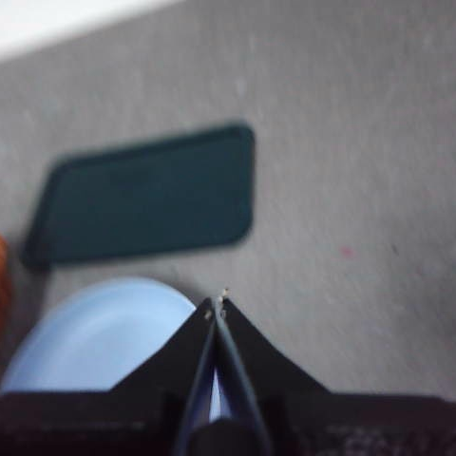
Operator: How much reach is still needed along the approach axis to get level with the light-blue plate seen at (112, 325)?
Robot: 23.9 centimetres.
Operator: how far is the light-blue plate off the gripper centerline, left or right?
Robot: 9.8 centimetres left.
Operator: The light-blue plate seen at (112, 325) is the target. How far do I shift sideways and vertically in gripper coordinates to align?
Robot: 9.8 centimetres left; 16.1 centimetres down.
